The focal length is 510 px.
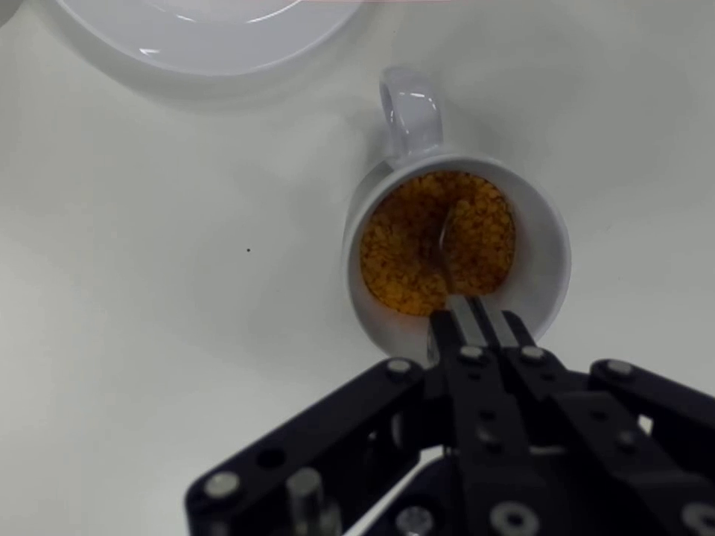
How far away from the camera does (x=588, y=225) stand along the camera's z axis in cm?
29.6

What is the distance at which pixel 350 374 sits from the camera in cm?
31.8

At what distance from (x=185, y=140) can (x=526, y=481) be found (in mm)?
256

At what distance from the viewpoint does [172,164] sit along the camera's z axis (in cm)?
28.3

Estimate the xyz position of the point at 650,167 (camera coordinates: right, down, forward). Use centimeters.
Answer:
(16.8, -5.8, 28.7)

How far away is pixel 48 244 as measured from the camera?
293 mm

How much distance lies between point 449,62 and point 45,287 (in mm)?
261

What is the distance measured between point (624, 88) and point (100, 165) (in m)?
0.29

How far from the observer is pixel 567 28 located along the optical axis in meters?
0.27

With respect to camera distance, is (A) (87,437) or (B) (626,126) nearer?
(B) (626,126)

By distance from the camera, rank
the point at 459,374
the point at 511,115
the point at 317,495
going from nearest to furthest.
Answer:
the point at 317,495 < the point at 459,374 < the point at 511,115

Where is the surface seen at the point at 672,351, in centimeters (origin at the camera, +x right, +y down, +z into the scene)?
(19.9, 5.3, 31.7)

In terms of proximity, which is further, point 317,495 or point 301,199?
point 301,199

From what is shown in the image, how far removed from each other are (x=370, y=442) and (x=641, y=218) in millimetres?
259

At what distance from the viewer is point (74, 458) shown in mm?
328

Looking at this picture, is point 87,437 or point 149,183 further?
point 87,437

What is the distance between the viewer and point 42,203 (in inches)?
11.30

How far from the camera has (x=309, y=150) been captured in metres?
0.28

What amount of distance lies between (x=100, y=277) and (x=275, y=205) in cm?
11.0

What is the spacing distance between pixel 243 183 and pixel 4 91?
0.13 m

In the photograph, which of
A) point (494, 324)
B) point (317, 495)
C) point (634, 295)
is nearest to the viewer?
point (317, 495)

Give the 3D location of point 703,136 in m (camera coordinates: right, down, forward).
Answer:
(0.196, -0.074, 0.283)

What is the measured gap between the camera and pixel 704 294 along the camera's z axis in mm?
307
